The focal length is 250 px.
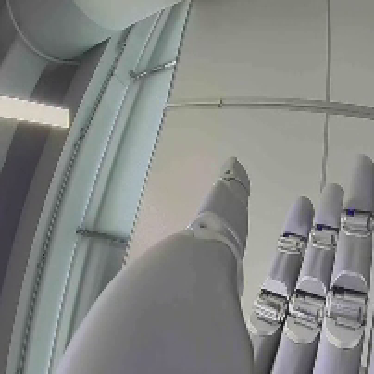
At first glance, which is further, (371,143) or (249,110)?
(249,110)

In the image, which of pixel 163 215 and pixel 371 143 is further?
pixel 163 215

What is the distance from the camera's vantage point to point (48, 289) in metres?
1.717

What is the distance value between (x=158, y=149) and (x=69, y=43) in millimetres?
1108

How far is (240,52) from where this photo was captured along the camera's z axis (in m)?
1.307

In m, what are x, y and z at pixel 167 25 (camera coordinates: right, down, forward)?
(-0.211, -1.293, 2.392)

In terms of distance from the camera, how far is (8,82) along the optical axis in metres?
1.596

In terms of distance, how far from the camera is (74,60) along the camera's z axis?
202.9 centimetres

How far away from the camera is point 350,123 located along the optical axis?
0.896 m

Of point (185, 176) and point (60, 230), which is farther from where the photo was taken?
point (60, 230)

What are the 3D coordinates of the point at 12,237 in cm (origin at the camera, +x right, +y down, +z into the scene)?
(-128.0, 23.4, 159.9)

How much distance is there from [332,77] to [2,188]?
6.812ft

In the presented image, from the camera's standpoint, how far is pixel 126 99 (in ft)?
7.544

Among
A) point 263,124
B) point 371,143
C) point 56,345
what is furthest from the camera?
point 56,345

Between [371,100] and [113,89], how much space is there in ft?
6.440

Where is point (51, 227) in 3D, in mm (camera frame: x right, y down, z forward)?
(-1030, 201, 1764)

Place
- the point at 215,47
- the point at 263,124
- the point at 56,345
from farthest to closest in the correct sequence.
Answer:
the point at 56,345 → the point at 215,47 → the point at 263,124

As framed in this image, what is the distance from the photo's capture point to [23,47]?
1.652 meters

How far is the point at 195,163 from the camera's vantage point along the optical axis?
4.016 ft

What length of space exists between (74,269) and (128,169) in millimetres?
774

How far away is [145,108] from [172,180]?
40.62 inches

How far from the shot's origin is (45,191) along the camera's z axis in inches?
64.44

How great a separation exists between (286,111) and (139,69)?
169.0 centimetres
